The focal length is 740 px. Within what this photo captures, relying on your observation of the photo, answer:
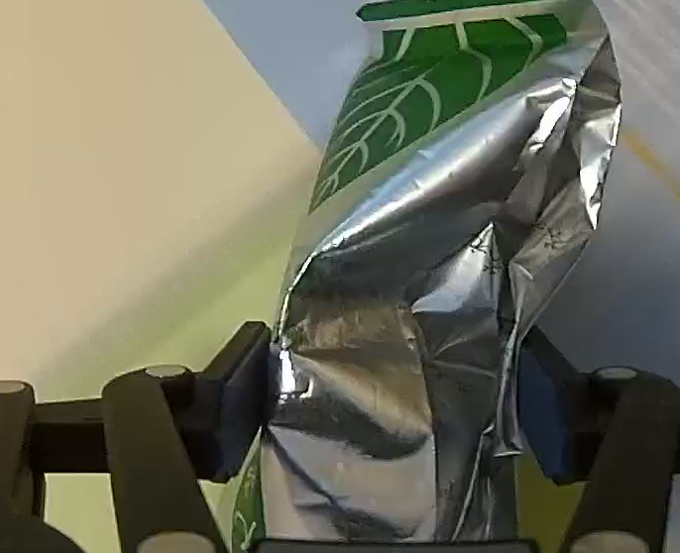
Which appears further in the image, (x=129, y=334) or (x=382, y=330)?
(x=129, y=334)

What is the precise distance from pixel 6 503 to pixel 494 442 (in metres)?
0.080

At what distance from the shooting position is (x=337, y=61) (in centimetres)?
21.0

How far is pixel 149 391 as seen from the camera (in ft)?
0.324

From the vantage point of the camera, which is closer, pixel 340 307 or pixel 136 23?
pixel 340 307

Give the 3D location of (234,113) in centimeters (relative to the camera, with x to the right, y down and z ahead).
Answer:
(-3.1, -4.7, 21.1)

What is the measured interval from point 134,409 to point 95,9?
17.4cm

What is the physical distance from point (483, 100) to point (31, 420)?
106 mm

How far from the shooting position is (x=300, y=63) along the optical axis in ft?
0.693

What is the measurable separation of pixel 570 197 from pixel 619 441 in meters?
0.076

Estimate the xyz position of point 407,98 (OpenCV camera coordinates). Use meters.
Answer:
(0.014, -0.038, 0.154)

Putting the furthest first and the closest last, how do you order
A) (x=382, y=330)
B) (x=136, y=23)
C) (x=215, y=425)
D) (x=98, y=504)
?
1. (x=136, y=23)
2. (x=98, y=504)
3. (x=382, y=330)
4. (x=215, y=425)

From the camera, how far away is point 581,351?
188 mm

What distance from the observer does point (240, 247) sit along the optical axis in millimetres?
204

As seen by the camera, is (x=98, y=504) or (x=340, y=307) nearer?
(x=340, y=307)

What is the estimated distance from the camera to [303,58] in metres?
0.211

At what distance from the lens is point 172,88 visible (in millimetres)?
215

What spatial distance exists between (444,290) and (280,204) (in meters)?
0.082

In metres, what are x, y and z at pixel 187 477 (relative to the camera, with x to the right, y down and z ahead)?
(-0.017, 0.022, 0.079)

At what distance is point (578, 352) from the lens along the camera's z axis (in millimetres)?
188

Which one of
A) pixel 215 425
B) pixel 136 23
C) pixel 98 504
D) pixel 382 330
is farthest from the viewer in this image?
pixel 136 23

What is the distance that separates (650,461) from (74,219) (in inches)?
7.08

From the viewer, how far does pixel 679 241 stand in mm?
189
